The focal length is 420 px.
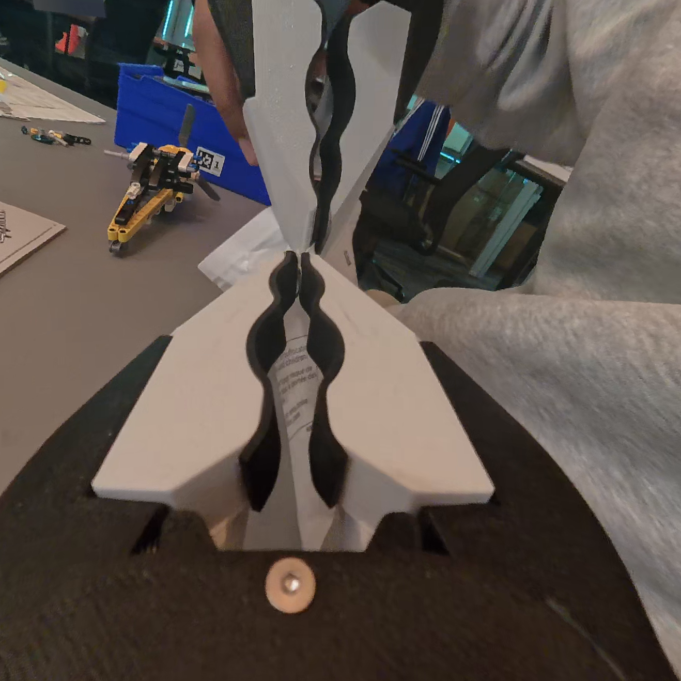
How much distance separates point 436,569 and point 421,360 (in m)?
0.044

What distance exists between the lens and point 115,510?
0.062 metres

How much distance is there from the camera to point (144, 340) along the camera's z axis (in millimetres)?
256

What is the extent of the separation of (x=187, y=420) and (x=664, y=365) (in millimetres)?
169

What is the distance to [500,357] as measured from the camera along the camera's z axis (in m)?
0.227

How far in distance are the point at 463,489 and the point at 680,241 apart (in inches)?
8.15

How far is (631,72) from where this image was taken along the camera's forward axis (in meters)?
0.244

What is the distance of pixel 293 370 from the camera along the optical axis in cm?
17.2

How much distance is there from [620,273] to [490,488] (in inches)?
8.93

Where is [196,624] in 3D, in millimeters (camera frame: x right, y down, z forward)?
(-16, 32, 48)

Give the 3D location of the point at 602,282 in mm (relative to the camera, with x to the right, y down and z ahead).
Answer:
(152, -36, 260)

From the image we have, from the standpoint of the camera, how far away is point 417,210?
6.917 ft

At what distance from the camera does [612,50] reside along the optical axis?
0.849 ft

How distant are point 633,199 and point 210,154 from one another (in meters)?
0.509

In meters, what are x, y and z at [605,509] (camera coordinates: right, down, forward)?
(0.110, 0.069, 0.196)

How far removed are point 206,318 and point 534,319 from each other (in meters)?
0.172

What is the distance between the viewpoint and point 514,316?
0.225 meters

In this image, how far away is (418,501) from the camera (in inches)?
2.68
